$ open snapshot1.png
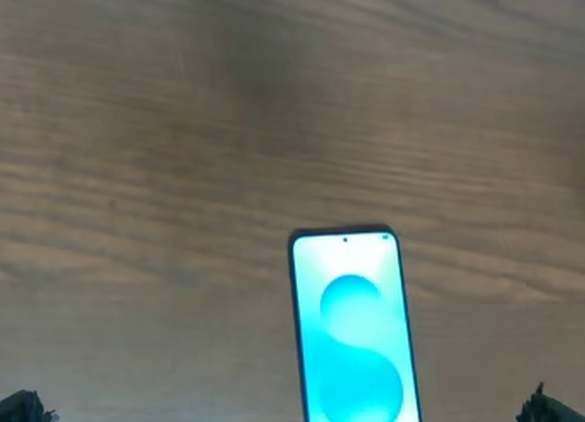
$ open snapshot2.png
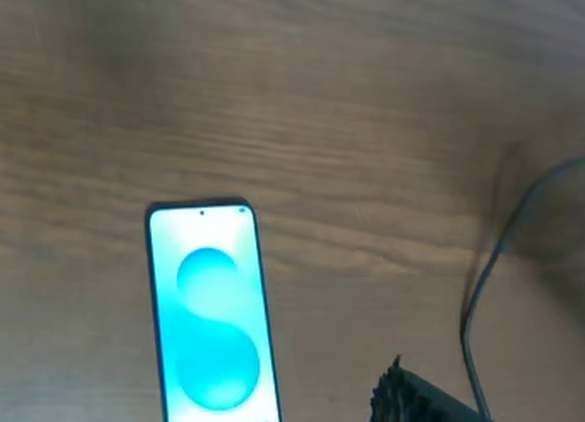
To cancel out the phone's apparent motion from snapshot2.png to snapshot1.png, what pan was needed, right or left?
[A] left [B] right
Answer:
[B] right
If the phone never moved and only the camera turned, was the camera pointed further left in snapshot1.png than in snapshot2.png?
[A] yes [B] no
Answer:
[A] yes
